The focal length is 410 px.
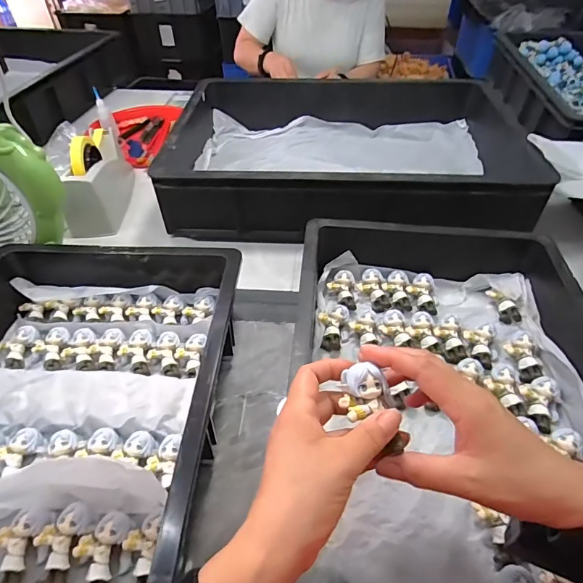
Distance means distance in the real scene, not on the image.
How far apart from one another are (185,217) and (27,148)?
0.715 feet

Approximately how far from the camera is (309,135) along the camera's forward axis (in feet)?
2.791

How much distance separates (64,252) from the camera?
51.1 centimetres

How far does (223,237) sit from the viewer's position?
2.139 ft

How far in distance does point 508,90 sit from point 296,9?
1.927ft

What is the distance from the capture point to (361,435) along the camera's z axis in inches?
9.82

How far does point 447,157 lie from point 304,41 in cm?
60.5

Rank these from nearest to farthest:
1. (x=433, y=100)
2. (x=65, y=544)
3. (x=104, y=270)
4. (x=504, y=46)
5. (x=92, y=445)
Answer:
(x=65, y=544) → (x=92, y=445) → (x=104, y=270) → (x=433, y=100) → (x=504, y=46)

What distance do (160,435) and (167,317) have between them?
0.505 ft

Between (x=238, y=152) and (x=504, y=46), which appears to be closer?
(x=238, y=152)

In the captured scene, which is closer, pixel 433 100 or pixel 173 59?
pixel 433 100

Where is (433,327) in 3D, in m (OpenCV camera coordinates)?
(0.176, 0.044, 0.502)

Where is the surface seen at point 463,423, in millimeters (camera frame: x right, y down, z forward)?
(110, 84, 259)

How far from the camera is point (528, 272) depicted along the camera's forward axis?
51.9 cm

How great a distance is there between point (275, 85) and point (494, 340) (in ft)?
2.143

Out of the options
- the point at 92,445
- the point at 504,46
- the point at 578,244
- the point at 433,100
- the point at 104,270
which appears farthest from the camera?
the point at 504,46

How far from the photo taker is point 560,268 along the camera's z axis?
47.8 centimetres

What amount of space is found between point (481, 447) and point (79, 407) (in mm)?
364

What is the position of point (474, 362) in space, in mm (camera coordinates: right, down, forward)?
(205, 80, 456)

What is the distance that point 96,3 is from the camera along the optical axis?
2.065m

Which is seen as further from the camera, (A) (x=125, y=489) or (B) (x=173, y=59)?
(B) (x=173, y=59)

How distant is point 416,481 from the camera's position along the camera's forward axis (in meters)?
0.261

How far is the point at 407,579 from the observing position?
0.327 meters
